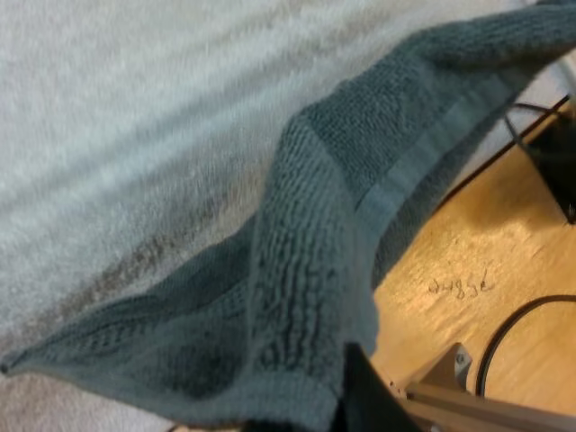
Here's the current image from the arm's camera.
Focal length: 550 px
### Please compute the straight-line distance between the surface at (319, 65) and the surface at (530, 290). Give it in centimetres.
26.8 centimetres.

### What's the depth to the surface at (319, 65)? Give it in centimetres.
43.8 centimetres.

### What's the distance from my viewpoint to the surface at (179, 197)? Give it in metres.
0.383 metres.

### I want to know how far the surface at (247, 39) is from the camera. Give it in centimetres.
41.7 centimetres.

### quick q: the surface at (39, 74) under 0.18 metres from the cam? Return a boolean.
False

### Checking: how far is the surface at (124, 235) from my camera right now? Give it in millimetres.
366 millimetres.

